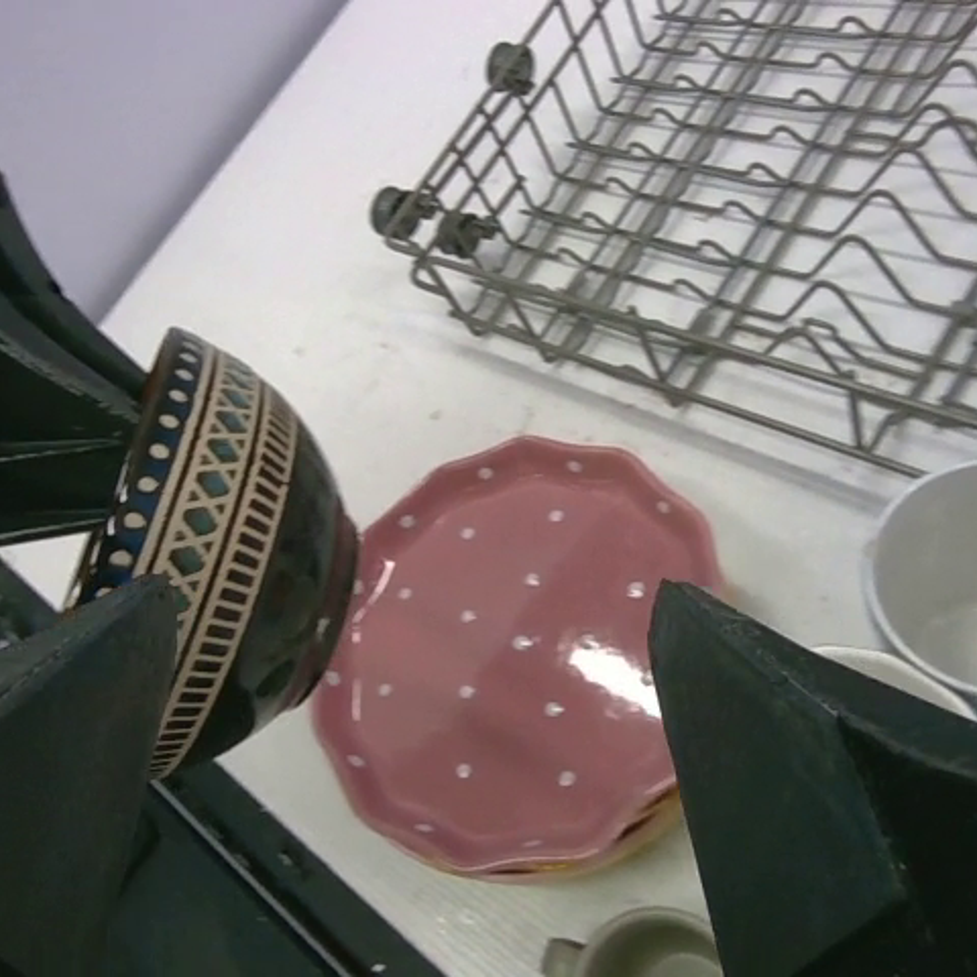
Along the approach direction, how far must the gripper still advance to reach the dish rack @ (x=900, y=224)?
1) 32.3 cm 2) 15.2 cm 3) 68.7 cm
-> 1
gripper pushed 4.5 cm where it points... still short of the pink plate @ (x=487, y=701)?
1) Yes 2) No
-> 1
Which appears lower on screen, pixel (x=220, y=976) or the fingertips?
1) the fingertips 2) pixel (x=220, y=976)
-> 2
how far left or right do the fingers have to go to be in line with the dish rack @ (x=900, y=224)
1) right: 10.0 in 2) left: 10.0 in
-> 1
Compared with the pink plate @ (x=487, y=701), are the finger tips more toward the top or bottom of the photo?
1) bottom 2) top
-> 2
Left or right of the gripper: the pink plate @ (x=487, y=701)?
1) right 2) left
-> 1
